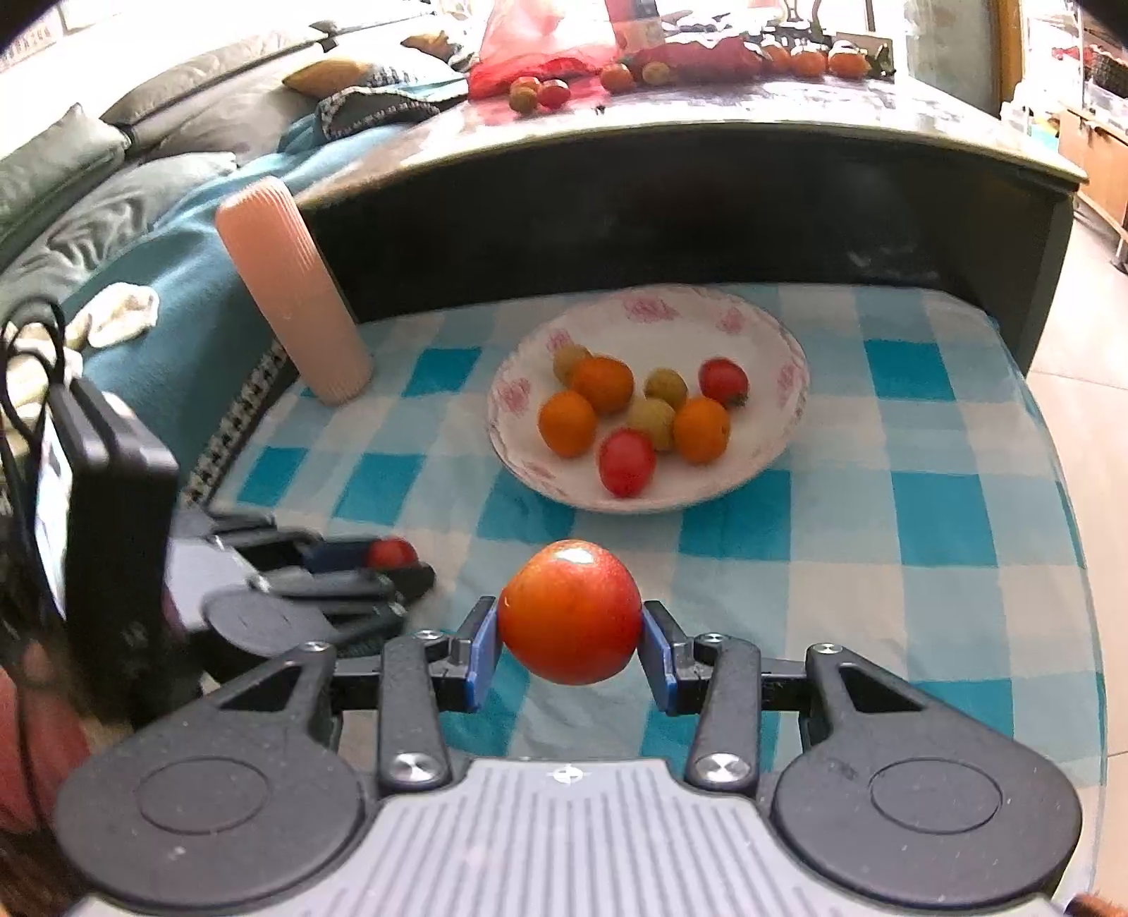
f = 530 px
1. gripper aperture needed for the large orange-red tomato at pixel (569,612)?
~3.7 cm.
2. What is the depth value of the shelf at pixel (660,108)?
~29.4 cm.
3. Find the depth of the large orange-red tomato at pixel (569,612).
~12.4 cm.
